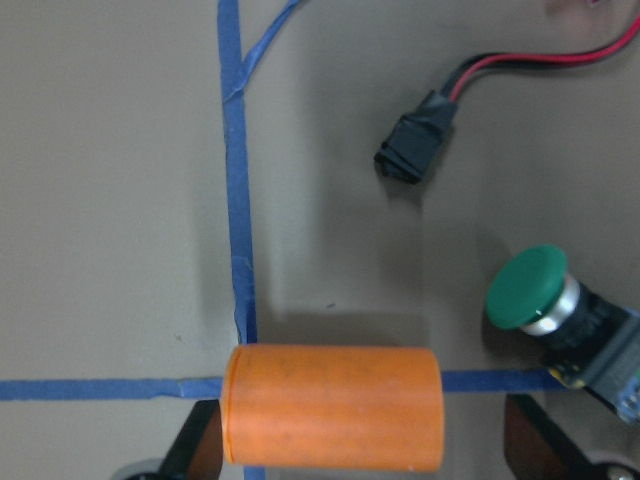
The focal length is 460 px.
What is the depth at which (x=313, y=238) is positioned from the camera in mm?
207

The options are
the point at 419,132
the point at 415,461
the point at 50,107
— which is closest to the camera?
the point at 415,461

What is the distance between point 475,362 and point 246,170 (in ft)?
0.438

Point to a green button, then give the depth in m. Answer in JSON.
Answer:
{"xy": [530, 291], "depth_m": 0.173}

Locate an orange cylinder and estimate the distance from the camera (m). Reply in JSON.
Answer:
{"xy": [333, 406], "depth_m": 0.159}

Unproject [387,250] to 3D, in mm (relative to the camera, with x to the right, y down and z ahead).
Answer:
(29, 4, 206)

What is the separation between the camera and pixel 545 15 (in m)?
0.195

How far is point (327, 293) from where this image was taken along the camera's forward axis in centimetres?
20.8

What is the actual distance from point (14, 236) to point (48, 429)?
0.304ft

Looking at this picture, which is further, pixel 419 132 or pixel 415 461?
pixel 419 132

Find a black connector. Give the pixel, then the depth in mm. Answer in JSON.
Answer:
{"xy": [415, 150], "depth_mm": 187}

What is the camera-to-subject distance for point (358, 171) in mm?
204

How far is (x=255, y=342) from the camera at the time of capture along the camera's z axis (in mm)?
211

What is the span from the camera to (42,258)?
213 mm

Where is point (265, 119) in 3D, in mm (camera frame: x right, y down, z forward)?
(-25, -54, 204)

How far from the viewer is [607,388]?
0.582ft

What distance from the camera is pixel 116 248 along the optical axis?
0.211m

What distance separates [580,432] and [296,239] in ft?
0.510

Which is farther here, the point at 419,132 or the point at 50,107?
the point at 50,107

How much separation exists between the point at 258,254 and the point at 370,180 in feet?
0.196
